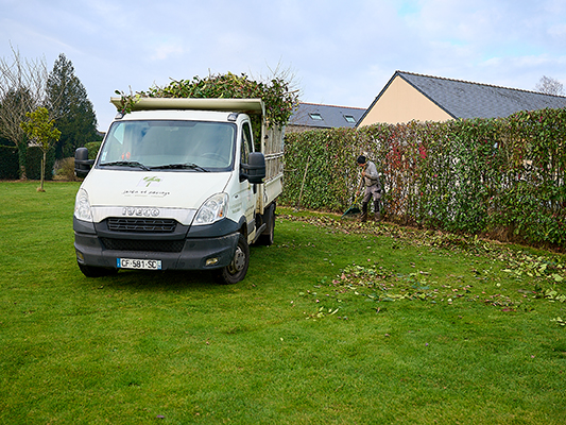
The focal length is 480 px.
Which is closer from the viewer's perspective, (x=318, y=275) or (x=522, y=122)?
(x=318, y=275)

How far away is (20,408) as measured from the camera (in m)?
3.33

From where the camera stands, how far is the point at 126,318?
526cm

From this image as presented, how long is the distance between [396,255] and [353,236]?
245 cm

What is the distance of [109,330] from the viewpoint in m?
4.85

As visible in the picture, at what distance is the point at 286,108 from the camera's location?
1013 centimetres

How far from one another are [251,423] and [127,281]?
4104mm

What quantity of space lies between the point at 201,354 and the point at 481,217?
864 centimetres

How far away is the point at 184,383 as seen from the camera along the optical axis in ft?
12.4

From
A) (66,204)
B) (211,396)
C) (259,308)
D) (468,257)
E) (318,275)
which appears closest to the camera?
(211,396)

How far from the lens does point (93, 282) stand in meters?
6.68

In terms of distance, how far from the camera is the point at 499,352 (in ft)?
15.1

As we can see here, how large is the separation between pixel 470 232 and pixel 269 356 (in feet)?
27.6

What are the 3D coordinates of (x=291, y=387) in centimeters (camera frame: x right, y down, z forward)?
(7, 136, 377)

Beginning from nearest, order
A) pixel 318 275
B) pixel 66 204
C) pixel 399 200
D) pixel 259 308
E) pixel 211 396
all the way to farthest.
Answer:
pixel 211 396, pixel 259 308, pixel 318 275, pixel 399 200, pixel 66 204

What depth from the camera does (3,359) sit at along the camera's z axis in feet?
13.4

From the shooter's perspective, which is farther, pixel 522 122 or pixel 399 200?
pixel 399 200

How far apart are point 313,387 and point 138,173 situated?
3.93 m

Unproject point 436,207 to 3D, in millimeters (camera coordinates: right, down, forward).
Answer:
(3879, -121, 12260)

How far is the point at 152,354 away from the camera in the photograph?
4.33 m

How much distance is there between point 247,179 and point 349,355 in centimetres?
328

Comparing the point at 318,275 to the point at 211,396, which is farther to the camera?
the point at 318,275

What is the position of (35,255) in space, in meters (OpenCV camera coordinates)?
(-4.20, 0.73, 8.16)
